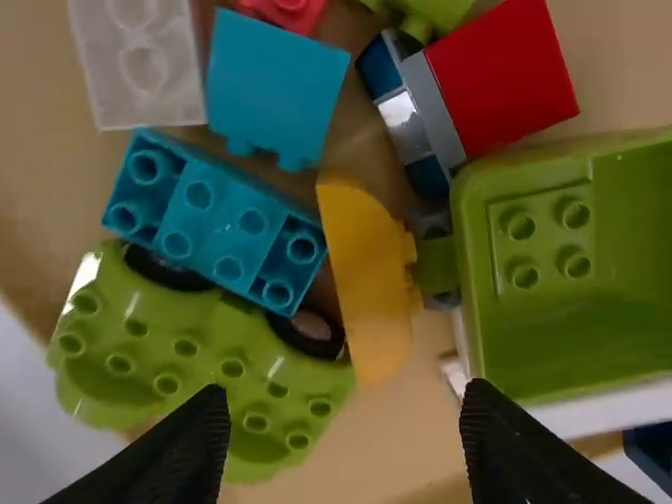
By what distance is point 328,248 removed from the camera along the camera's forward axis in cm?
11.1

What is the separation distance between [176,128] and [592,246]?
128 millimetres

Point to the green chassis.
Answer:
[201, 379]

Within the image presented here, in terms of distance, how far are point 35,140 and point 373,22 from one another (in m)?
0.113

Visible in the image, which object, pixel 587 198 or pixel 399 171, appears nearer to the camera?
pixel 587 198

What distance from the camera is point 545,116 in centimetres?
10.3

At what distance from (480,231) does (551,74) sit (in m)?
0.042

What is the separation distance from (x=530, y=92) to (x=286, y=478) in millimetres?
174

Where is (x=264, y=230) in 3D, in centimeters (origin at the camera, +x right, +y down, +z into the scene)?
(-2.3, -0.7, 11.8)

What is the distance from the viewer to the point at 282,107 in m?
0.105

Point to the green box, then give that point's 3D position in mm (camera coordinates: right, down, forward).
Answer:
(546, 305), at (61, 15, 123)

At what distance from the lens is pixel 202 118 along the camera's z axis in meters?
0.118

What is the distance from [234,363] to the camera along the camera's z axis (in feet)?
0.438

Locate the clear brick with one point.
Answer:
[142,68]

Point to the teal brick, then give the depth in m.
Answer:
[215,221], 0.119 m

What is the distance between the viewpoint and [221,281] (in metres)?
0.123

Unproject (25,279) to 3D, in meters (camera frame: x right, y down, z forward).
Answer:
(-0.114, 0.009, 0.145)

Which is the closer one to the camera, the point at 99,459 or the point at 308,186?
the point at 308,186

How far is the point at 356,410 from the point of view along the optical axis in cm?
16.7

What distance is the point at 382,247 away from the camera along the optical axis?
0.366 ft

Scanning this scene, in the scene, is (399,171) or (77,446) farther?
(77,446)
